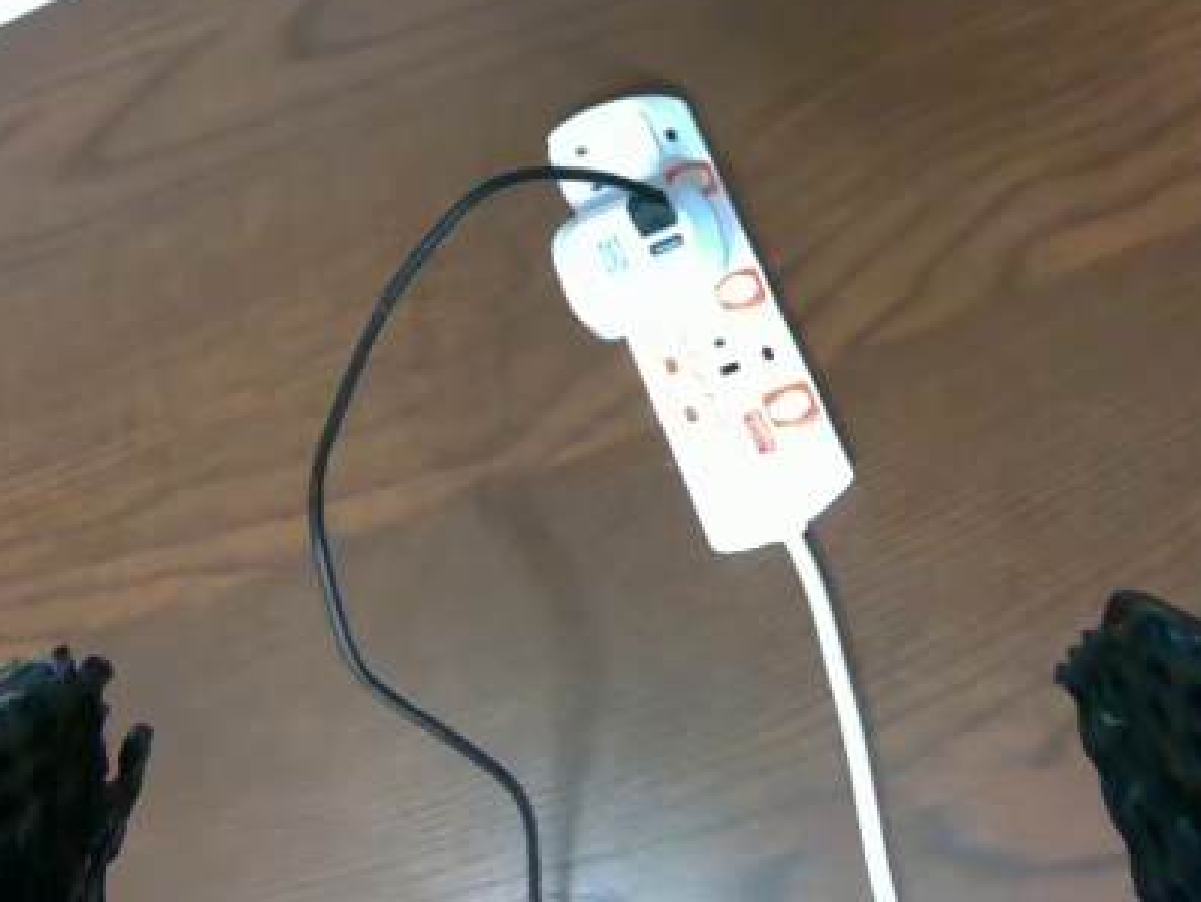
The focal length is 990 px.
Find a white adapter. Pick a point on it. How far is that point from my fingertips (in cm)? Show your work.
Where the fingertips would meet: at (554, 713), depth ≈ 9.5 cm
White adapter: at (664, 276), depth ≈ 39.1 cm
Ahead = object depth - fingertip depth = 39.1 - 9.5 = 29.6 cm
Right of the fingertips ≈ 4.3 cm
Down from the fingertips ≈ -6.5 cm
Straight-line distance = sqrt(ahead^2 + right^2 + down^2) = sqrt(29.6^2 + 4.3^2 + (-6.5)^2) = 30.6 cm
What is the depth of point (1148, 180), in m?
0.421
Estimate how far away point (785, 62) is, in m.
0.464
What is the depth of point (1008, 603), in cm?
39.6
